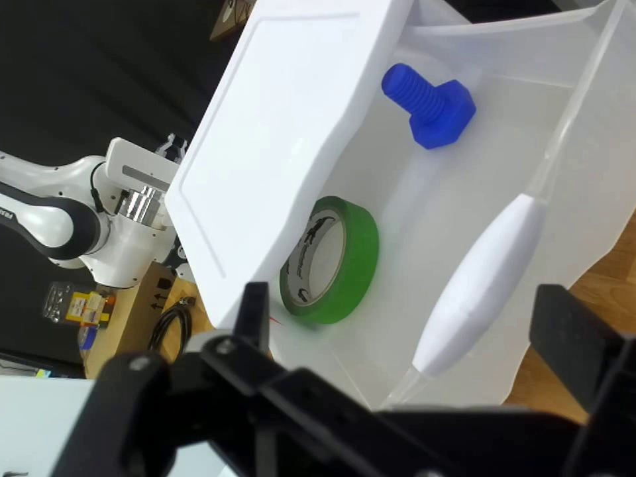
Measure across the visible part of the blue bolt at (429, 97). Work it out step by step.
True size ~ 6.3 cm
Endpoints: (408, 65), (457, 139)
Size in the image = sqrt((457 - 408)**2 + (139 - 65)**2) = 89 px
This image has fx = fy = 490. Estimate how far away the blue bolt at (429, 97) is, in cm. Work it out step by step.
Depth = focal length * true size / size in the image = 490 * 6.3 / 89 = 34.7 cm
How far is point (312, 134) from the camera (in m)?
0.352
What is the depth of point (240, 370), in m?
0.106
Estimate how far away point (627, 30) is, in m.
0.208
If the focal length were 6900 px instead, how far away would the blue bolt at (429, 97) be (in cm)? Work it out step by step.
Depth = focal length * true size / size in the image = 6900 * 6.3 / 89 = 488.4 cm
